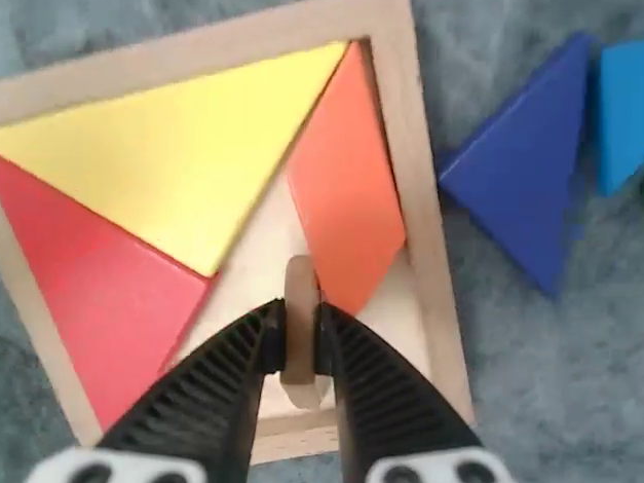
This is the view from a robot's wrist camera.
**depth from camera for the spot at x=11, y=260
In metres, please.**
0.130

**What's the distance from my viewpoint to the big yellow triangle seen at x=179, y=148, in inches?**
4.7

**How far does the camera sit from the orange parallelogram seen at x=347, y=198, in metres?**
0.120

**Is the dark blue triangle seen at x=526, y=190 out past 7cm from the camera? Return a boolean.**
true

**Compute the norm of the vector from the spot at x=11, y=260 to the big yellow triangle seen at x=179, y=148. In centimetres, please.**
5.9

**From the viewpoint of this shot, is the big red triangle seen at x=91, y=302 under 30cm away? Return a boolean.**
true

